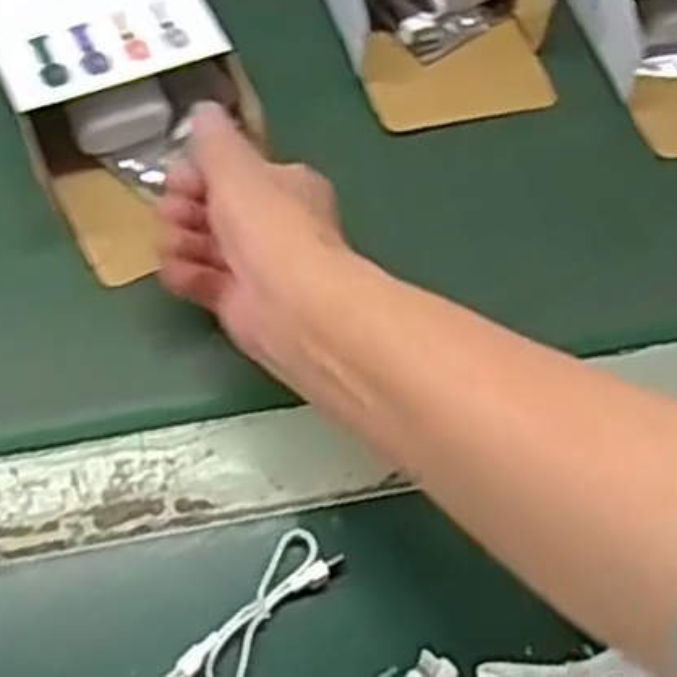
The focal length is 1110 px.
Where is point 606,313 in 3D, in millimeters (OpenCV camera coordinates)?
(201, -21, 851)

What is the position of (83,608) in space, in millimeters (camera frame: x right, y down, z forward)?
(-93, 96, 413)

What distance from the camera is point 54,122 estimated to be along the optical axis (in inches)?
19.41

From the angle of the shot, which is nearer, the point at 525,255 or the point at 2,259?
the point at 2,259

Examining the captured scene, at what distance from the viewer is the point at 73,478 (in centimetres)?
43.7

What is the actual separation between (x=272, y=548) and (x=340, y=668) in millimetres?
50

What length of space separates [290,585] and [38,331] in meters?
0.188

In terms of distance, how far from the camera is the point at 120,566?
0.422 m

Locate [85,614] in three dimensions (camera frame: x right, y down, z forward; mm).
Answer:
(-92, 98, 411)

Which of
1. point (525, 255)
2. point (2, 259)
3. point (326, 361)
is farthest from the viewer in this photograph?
point (525, 255)

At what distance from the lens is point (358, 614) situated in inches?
17.18

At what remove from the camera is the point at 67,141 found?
1.631 feet

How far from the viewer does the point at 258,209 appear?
1.323 ft

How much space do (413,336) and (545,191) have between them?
48.3 centimetres

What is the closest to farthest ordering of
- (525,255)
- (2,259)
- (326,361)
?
(326,361)
(2,259)
(525,255)

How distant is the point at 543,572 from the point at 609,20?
0.307 meters

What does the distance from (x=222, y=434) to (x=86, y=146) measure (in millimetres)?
149

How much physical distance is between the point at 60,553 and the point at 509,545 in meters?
0.169

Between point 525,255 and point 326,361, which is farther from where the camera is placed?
point 525,255

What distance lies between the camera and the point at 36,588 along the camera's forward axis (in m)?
0.415

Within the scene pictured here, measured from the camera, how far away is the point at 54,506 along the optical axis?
43.1 centimetres

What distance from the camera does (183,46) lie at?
481 mm
